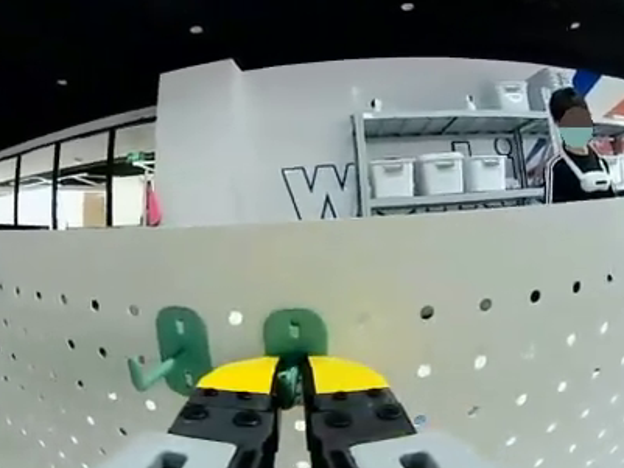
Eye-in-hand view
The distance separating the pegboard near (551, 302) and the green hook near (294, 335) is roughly 0.11 metres.
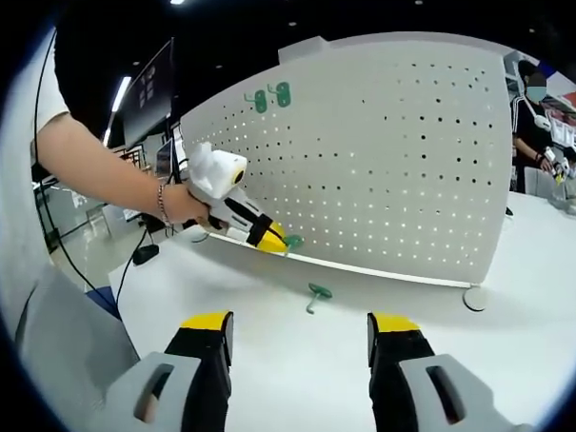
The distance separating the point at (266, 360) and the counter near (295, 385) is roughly 0.05 metres.
